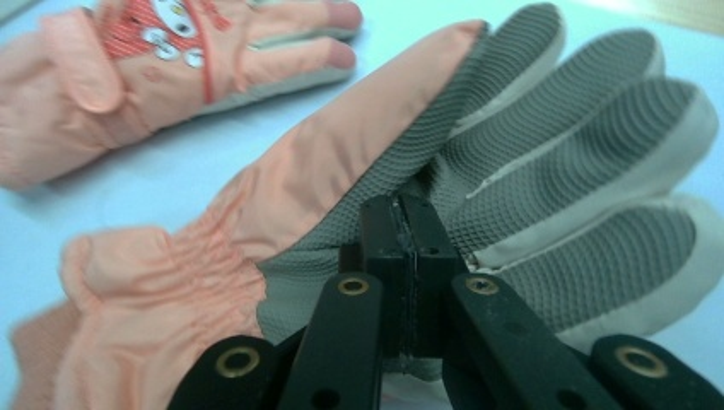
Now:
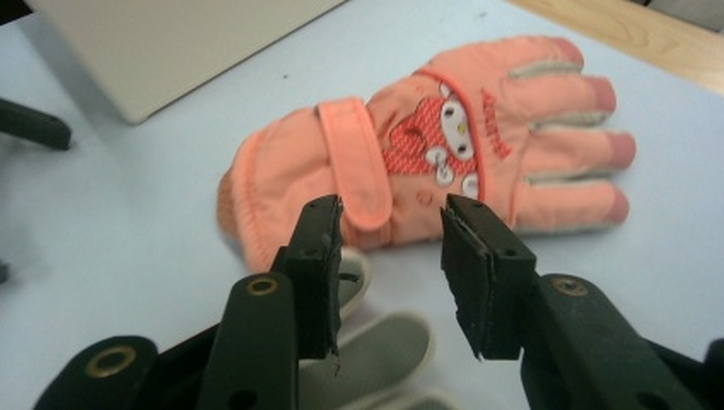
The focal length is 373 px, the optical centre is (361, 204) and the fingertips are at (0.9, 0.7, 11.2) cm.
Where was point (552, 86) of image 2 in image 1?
out of view
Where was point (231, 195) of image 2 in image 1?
out of view
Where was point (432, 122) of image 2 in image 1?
[146, 7]
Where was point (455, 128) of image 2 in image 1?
[170, 10]
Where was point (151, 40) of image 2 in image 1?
out of view
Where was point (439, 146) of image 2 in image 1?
[156, 27]
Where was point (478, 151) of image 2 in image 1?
[200, 28]
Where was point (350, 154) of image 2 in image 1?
[69, 48]
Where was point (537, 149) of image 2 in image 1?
[260, 21]
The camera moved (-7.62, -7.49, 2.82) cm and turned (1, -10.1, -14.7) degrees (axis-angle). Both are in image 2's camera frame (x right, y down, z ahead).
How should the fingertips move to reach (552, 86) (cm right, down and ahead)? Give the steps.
Same point in image 1: out of view, so can't triangulate
Depth ≈ 18.4 cm
Right of the camera = (x - centre x) · depth / focal length = (552 - 361) · 18.4 / 373 = 9.4 cm
Down from the camera = (y - centre y) · depth / focal length = (86 - 204) · 18.4 / 373 = -5.8 cm
From the fingertips = (right, down, depth) - fingertips = (9.4, -5.8, 18.4) - (0.9, 0.7, 11.2) = (8.5, -6.5, 7.2) cm
If I closed now, would that point be between the fingertips? no
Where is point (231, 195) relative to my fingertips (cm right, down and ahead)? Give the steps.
Same point in image 1: out of view, so can't triangulate
Depth ≈ 17.3 cm
Right of the camera = (x - centre x) · depth / focal length = (231 - 361) · 17.3 / 373 = -6.0 cm
Down from the camera = (y - centre y) · depth / focal length = (195 - 204) · 17.3 / 373 = -0.4 cm
From the fingertips = (right, down, depth) - fingertips = (-6.0, -0.4, 17.3) - (0.9, 0.7, 11.2) = (-6.9, -1.1, 6.1) cm
If I closed now, would that point be between the fingertips? no
